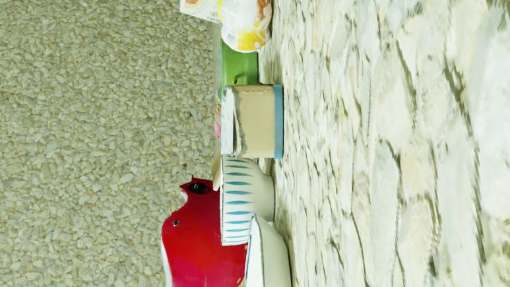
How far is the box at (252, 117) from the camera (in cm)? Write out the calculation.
Edge pixels: (252, 84), (252, 158)
Actual span ≈ 9.0 cm
Span in the image = 158 − 84 = 74 px
Focal length ≈ 610 px
Depth = focal length × actual span ÷ span in the image = 610 × 9.0 ÷ 74 = 74.2 cm
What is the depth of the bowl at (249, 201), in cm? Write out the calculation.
Edge pixels: (242, 158), (242, 244)
Actual span ≈ 10.9 cm
Span in the image = 244 − 158 = 86 px
Depth = focal length × actual span ÷ span in the image = 610 × 10.9 ÷ 86 = 77.3 cm
